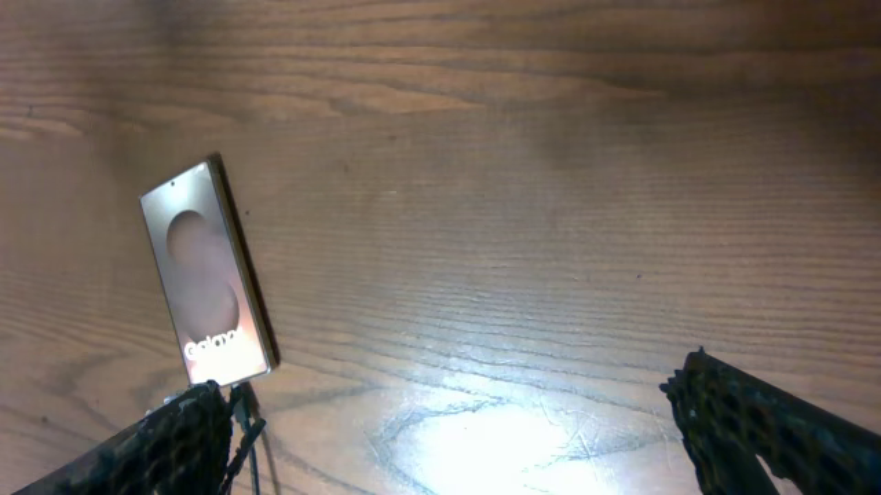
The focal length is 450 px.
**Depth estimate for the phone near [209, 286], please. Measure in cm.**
Looks like 32.3 cm.

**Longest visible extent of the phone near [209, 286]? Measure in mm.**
About 158 mm.

